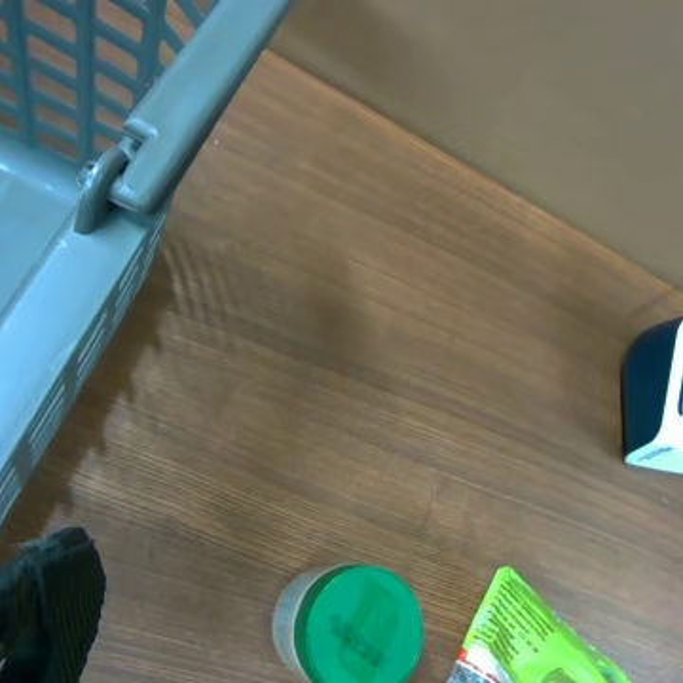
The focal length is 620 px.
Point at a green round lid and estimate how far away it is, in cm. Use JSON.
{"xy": [361, 632], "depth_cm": 31.9}
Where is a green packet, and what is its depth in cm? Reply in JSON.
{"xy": [520, 647], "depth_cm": 41.4}
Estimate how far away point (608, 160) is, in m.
0.517
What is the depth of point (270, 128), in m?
0.499
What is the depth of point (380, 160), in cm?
53.2
